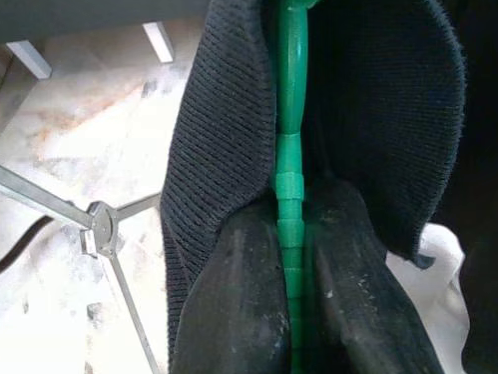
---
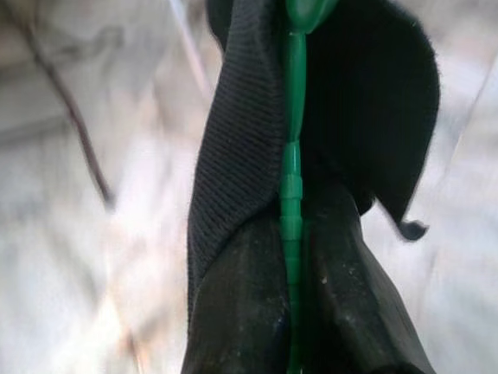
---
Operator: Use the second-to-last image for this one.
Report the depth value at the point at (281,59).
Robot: Looks like 0.077 meters.
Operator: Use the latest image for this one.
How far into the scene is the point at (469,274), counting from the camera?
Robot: 0.675 meters.
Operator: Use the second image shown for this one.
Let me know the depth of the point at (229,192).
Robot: Depth: 0.076 meters.
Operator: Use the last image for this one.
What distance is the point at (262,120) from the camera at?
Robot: The camera is 0.072 meters from the point at (262,120).
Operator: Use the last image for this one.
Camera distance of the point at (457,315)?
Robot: 0.651 meters or so.
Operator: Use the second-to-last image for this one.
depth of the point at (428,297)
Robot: The point at (428,297) sits about 0.719 meters away.
